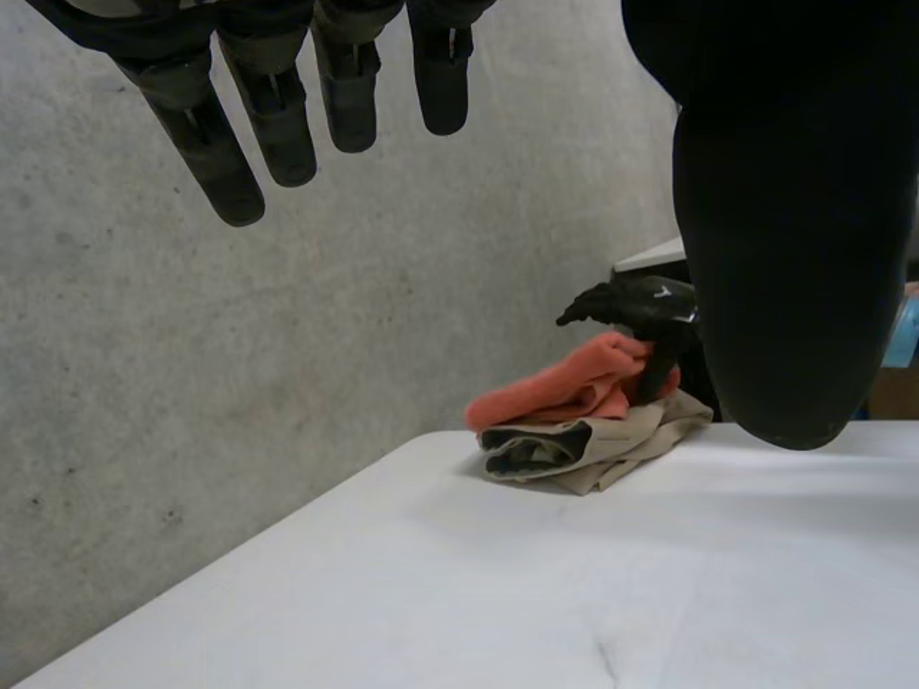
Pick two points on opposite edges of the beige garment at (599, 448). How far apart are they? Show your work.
Physical size: about 23.9 cm
Opposite edges: (487, 470), (689, 431)
Apparent size = sqrt((689 - 487)^2 + (470 - 431)^2) = 206 px
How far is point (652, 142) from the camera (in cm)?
220.4
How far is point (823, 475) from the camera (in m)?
0.507
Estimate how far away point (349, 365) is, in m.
0.885
